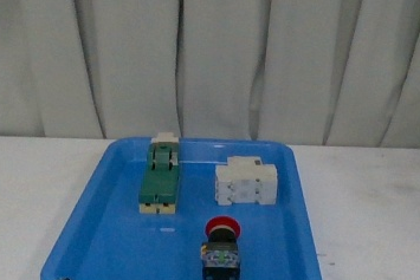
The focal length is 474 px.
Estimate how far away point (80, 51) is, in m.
0.668
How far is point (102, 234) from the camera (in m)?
0.543
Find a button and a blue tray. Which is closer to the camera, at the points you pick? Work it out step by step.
Button: at (222, 247), depth ≈ 47.0 cm
Blue tray: at (122, 250), depth ≈ 52.0 cm
Comparison: 47.0 < 52.0
Closer to the camera: button
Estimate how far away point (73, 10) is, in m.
0.636
